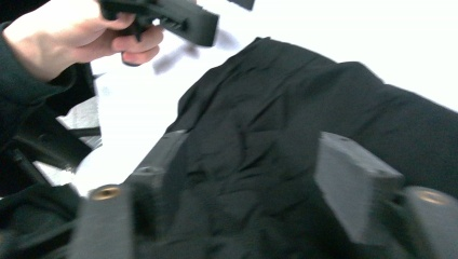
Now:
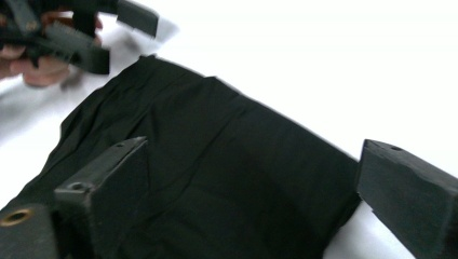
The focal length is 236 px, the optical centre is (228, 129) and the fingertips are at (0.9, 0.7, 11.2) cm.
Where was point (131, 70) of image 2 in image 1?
[252, 50]
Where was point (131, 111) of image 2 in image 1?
[256, 93]
